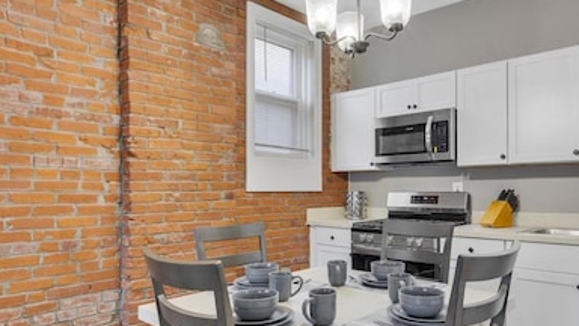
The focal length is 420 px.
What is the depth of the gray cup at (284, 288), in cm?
159.7
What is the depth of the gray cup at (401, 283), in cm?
155.2
